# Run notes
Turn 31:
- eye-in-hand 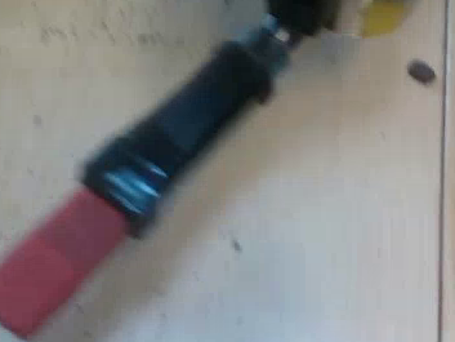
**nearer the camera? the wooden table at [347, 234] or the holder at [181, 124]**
The holder.

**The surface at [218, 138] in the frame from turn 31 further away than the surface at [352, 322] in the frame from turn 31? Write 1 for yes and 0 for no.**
0

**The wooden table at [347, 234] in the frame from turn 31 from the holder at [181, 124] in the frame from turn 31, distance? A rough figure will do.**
About 10 centimetres.

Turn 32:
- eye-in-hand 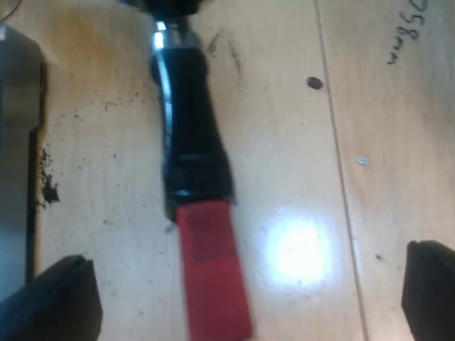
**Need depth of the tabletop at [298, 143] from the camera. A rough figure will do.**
About 33 centimetres.

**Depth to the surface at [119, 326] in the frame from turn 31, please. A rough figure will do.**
About 30 centimetres.

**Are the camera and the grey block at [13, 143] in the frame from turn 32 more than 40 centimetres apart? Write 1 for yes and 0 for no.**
0

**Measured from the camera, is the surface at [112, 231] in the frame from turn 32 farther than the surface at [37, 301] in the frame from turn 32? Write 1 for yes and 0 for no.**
1

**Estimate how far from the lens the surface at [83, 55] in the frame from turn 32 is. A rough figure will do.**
About 38 centimetres.

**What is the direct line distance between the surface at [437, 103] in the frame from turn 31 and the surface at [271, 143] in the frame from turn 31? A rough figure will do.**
About 8 centimetres.

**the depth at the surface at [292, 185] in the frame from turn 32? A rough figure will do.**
About 33 centimetres.

